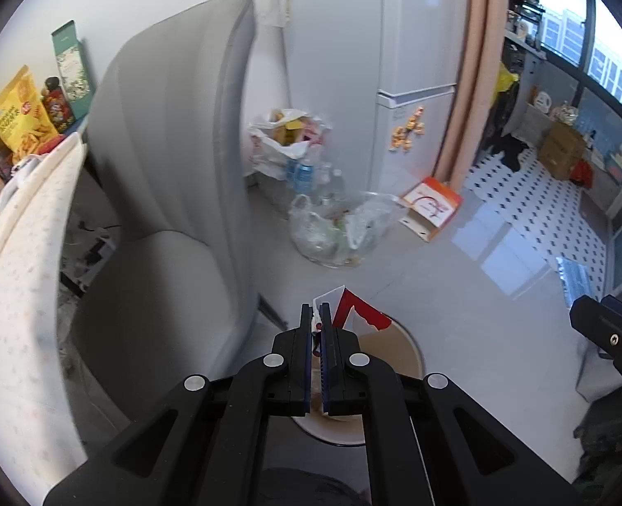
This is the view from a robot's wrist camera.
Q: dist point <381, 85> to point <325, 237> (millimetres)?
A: 528
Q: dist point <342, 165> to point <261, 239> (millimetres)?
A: 449
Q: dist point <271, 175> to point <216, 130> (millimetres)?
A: 746
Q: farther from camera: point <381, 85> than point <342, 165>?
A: no
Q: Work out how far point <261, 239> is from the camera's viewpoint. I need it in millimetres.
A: 1044
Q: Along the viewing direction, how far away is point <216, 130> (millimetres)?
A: 203
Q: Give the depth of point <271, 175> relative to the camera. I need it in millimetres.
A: 924
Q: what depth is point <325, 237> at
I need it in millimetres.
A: 867
